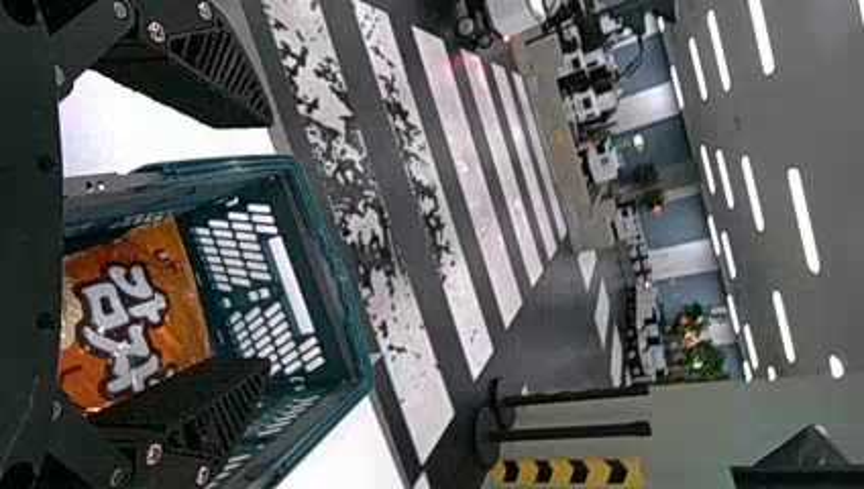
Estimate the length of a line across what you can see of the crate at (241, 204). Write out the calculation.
True size ~ 20.5 cm
Edges: (159, 166), (321, 439)
Size in the image = sqrt((321 - 159)**2 + (439 - 166)**2) = 317 px
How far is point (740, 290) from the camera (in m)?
9.889
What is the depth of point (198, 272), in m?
0.419
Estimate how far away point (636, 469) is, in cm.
215.7
